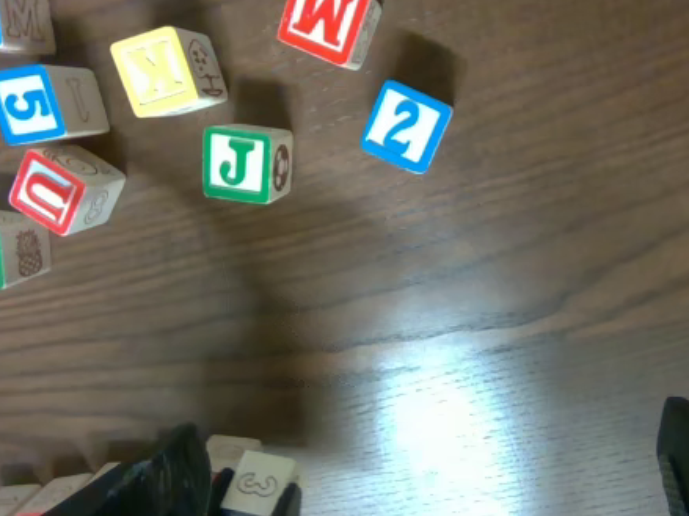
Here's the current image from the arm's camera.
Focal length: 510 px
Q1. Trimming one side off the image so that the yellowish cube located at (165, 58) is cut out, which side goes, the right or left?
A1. left

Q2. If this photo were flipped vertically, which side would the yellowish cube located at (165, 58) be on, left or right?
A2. left

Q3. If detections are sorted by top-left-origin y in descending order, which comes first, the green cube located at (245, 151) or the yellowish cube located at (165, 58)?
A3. the green cube

